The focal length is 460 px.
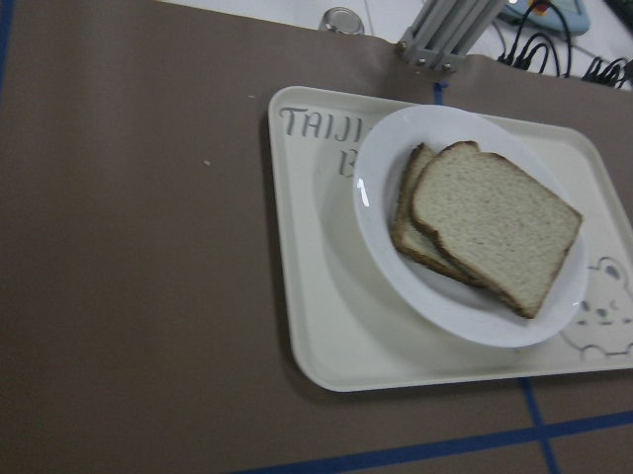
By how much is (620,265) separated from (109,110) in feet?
1.588

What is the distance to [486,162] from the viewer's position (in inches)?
16.19

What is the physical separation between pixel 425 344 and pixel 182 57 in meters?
0.317

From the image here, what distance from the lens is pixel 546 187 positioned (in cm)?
41.7

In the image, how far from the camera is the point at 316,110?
41.8 centimetres

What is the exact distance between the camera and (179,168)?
35.9 cm

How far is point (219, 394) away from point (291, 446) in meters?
0.059

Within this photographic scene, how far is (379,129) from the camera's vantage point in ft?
1.345

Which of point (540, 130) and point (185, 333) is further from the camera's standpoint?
point (540, 130)

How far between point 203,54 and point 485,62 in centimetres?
31.1

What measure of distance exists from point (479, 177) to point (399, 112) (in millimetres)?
93

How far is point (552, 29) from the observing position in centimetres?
68.5

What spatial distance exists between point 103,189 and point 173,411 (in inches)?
6.54

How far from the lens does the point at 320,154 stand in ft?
1.313

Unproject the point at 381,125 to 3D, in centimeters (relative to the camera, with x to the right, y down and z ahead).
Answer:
(5.8, -10.1, 41.0)

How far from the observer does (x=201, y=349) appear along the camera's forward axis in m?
0.312

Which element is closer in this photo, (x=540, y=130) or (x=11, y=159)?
(x=11, y=159)

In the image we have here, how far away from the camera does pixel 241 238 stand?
13.82 inches

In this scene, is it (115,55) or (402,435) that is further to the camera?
(115,55)

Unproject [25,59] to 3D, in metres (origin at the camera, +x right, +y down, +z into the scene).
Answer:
(-0.230, -0.142, 0.361)

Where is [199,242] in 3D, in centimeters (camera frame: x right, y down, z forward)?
(-8.7, 0.3, 34.0)

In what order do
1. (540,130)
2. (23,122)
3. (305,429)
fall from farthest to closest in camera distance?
1. (540,130)
2. (23,122)
3. (305,429)

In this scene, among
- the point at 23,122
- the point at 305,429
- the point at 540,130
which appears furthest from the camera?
the point at 540,130
